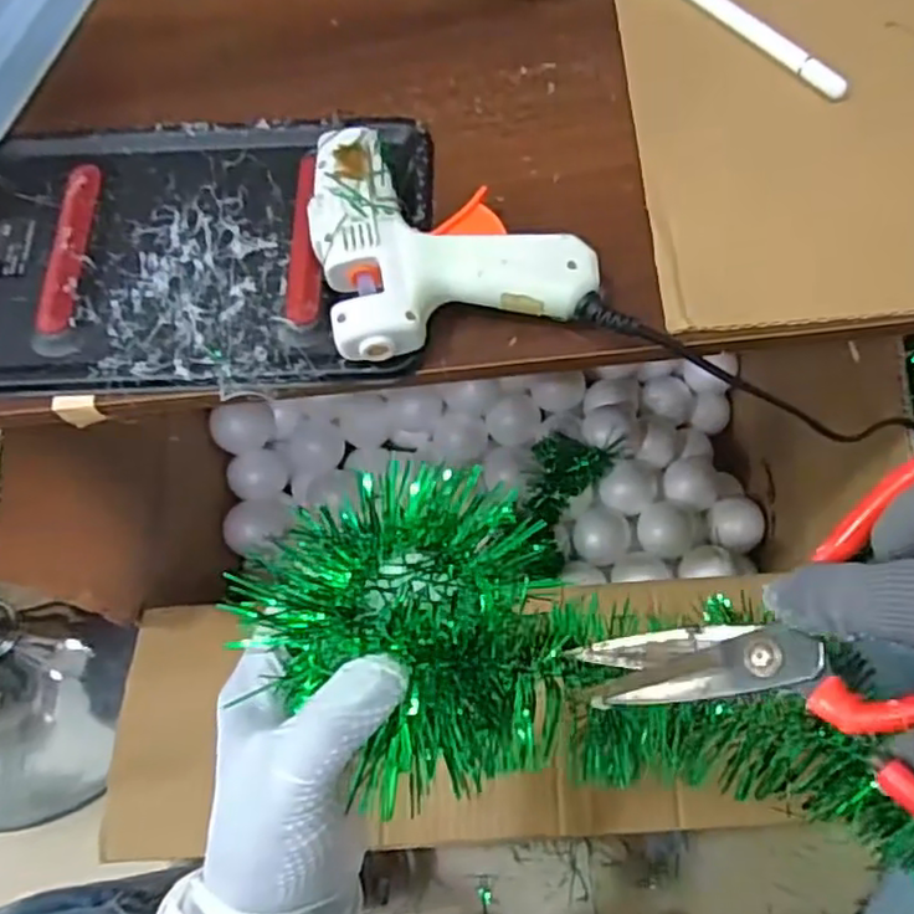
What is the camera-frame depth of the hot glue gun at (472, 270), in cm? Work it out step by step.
Opposite edges: (312, 248), (593, 250)
Real size across the line of sight: about 12.4 cm
Size in the image = sqrt((593 - 312)^2 + (250 - 248)^2) = 281 px
Focal length: about 790 px
Depth = focal length * real size / size in the image = 790 * 12.4 / 281 = 34.9 cm
